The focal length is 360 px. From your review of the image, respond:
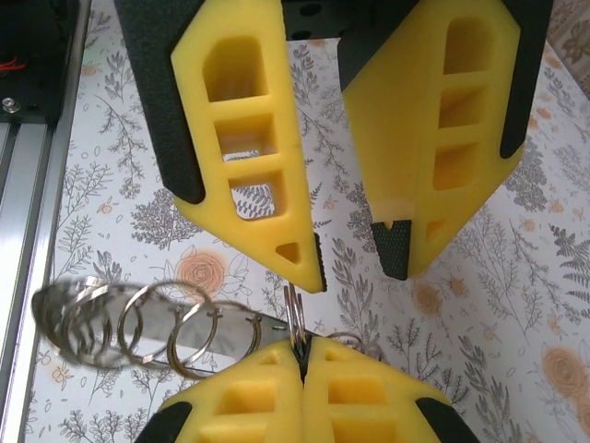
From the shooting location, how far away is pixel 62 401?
24.0cm

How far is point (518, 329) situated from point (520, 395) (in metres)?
0.058

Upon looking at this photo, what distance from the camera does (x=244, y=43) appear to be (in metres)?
0.064

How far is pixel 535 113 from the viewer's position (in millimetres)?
504

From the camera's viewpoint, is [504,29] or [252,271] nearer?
[504,29]

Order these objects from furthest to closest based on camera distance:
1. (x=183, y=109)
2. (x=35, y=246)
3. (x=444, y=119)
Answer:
(x=35, y=246)
(x=444, y=119)
(x=183, y=109)

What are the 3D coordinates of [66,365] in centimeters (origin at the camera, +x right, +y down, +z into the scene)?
(-16.2, 10.1, 25.0)

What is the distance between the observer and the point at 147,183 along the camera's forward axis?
12.95 inches

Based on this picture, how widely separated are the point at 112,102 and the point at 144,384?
0.272 meters

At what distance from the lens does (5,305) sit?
0.852 feet

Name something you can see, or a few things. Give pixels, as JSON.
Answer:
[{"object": "thin metal keyring", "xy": [295, 309]}]

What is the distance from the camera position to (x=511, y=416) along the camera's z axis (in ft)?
0.974

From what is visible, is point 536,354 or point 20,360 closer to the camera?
point 20,360

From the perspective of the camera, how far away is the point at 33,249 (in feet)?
0.927

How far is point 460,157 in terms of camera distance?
0.084 m

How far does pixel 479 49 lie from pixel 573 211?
45.9cm

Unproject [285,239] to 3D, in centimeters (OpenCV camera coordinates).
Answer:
(-0.3, 0.4, 7.7)

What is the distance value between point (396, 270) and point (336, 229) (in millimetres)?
255
